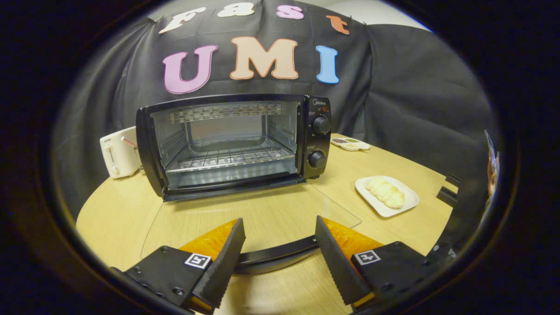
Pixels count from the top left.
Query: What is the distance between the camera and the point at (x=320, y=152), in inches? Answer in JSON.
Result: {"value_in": 11.8}
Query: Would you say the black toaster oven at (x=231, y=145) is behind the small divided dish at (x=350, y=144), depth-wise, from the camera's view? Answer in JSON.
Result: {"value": false}
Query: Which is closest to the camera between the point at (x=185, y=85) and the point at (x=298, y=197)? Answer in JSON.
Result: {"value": "point at (x=298, y=197)"}
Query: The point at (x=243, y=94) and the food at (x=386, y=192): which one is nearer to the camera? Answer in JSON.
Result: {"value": "point at (x=243, y=94)"}
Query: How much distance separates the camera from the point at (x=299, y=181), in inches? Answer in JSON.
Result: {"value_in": 11.9}
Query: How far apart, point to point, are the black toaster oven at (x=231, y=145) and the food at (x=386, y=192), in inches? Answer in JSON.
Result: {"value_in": 15.7}
